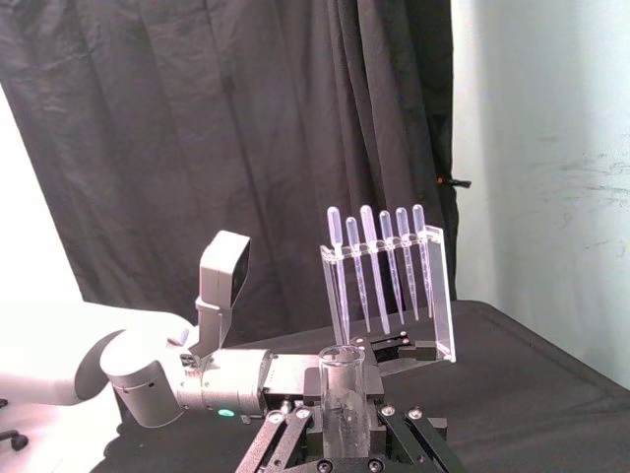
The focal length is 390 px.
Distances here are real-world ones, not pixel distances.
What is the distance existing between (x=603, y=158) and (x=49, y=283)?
158.3 cm

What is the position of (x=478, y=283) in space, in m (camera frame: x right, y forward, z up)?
(0.560, 1.352, -0.142)

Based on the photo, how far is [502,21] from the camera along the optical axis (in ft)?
3.104

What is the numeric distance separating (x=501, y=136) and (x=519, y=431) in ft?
2.805

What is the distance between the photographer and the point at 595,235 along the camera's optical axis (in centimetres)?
78.2

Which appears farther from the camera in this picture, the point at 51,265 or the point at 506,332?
the point at 51,265

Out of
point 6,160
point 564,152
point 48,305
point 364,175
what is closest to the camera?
point 48,305

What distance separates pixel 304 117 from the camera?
112.4 centimetres

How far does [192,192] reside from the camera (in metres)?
1.195

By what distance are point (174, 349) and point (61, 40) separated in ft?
3.952

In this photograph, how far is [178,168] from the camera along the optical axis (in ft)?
3.876

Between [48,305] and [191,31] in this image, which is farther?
[191,31]

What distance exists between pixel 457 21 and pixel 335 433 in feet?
4.317

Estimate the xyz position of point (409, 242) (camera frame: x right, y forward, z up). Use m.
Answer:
(0.121, 0.517, 0.000)

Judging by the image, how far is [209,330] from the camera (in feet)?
0.987

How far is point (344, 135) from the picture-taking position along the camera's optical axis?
3.311 ft

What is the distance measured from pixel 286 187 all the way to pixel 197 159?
285 mm

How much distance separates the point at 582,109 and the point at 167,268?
1.176 m

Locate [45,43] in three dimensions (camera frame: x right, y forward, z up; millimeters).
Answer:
(-803, 1130, 585)

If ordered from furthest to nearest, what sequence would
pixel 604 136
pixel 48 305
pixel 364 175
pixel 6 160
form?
1. pixel 6 160
2. pixel 364 175
3. pixel 604 136
4. pixel 48 305

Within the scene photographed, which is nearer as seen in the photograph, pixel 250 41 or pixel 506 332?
pixel 506 332

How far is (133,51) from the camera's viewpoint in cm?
111.5

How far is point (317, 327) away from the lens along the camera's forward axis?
4.143 ft
